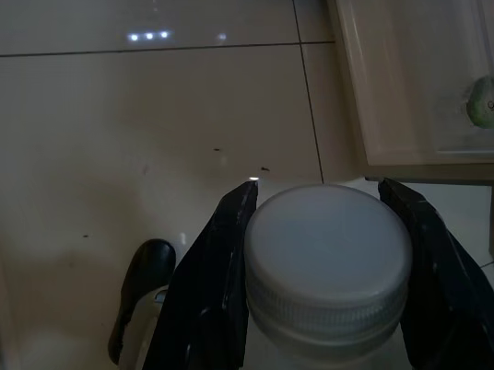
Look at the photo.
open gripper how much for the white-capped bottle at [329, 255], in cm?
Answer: 3.2
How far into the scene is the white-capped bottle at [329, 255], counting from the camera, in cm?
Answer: 7.4
